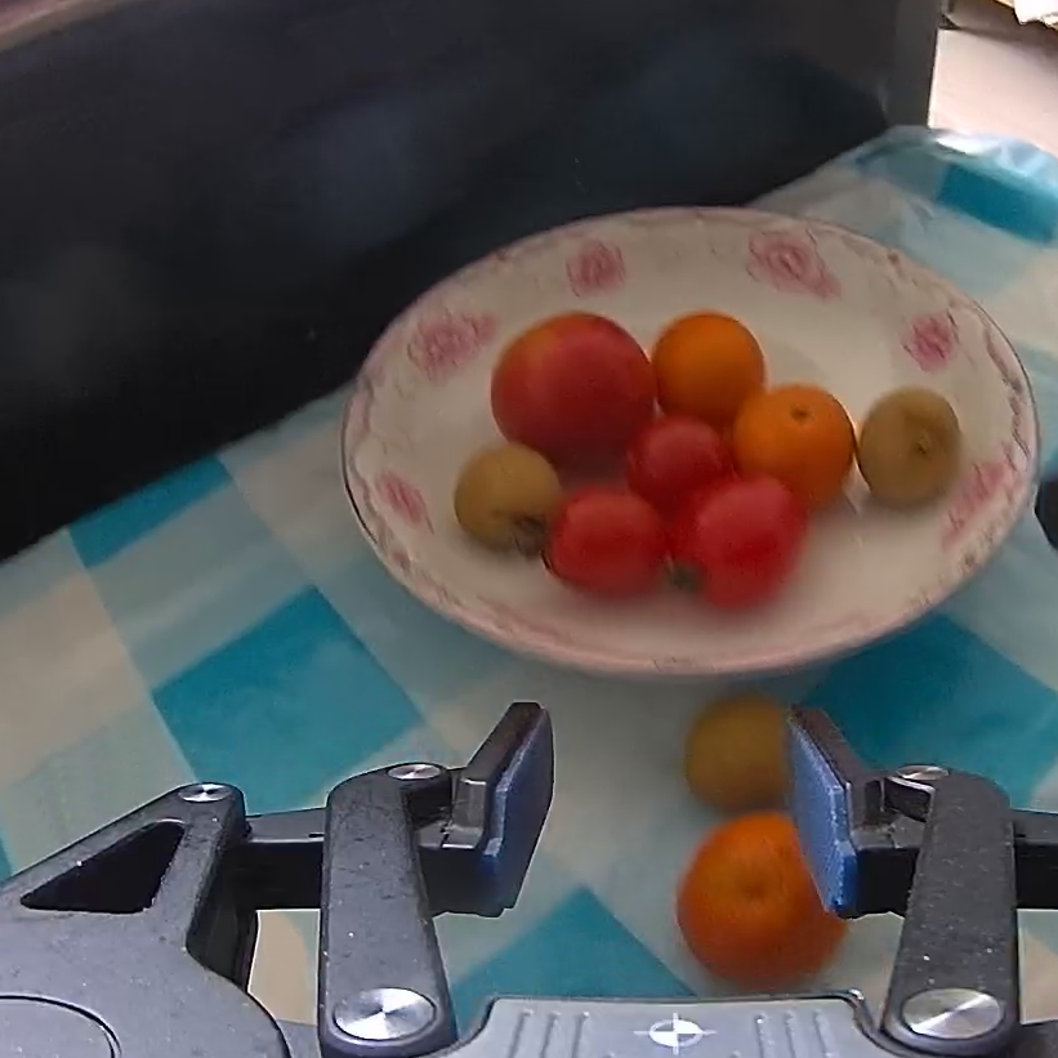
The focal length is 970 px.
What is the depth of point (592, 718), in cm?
22.0
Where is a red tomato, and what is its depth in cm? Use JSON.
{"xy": [737, 535], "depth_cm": 21.6}
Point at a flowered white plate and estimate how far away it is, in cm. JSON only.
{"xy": [844, 313], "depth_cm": 29.6}
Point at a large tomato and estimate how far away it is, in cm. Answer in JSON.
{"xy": [572, 389], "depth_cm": 24.2}
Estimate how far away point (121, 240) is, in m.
0.240
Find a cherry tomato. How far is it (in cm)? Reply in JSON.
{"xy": [679, 454], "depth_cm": 23.5}
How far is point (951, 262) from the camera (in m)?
0.344
